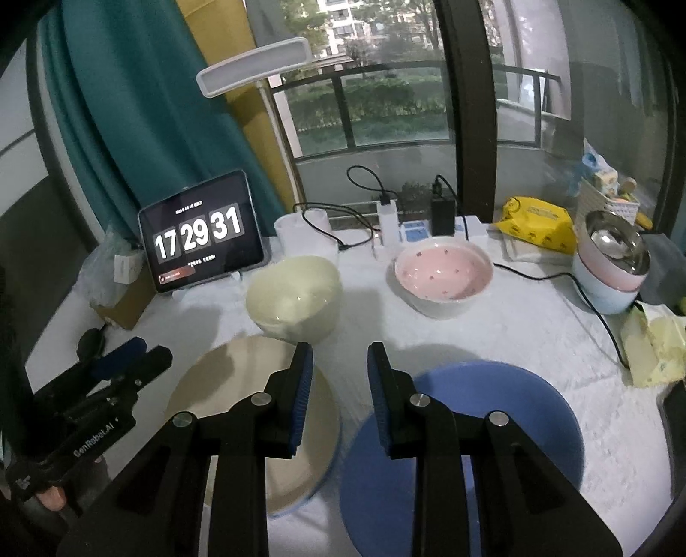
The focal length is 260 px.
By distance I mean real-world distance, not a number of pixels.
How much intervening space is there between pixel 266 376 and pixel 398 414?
0.25 metres

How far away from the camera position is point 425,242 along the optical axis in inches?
13.31

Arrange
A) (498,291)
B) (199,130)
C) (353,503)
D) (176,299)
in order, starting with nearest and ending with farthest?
(353,503), (498,291), (199,130), (176,299)

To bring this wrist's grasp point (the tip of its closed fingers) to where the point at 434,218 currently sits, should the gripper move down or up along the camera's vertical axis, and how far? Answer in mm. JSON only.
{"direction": "up", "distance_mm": 128}

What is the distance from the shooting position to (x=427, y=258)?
345mm

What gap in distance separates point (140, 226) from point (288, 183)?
318 mm

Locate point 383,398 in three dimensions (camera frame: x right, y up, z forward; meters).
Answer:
(0.015, -0.040, 0.082)

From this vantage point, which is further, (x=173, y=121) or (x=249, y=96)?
(x=173, y=121)

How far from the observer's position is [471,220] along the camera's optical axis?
15.96 inches

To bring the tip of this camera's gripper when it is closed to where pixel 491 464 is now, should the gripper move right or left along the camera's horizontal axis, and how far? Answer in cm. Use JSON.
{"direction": "right", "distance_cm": 3.9}

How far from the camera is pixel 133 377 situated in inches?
4.99

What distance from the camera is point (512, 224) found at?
32.7 centimetres

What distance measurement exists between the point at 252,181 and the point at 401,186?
32.5 cm

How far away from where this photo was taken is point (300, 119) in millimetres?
471

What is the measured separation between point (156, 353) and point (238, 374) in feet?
0.47

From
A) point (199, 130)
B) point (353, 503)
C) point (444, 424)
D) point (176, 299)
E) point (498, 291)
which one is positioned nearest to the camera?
point (444, 424)

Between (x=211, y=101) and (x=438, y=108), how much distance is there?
16.53 inches

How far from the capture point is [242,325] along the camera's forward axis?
364mm

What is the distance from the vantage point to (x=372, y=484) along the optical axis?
134 millimetres

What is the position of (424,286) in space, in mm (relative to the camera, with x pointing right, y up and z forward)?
(117, -9, 349)

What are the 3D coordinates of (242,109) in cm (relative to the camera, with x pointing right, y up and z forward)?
(-15.2, 26.9, 33.2)

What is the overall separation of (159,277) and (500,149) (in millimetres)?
740

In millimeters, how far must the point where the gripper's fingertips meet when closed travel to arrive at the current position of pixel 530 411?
151

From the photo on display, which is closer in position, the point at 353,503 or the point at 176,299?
the point at 353,503

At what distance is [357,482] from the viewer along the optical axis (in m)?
0.13

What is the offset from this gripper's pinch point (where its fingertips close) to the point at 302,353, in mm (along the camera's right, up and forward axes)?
(-17, 5, -21)

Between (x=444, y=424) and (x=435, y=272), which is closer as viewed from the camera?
(x=444, y=424)
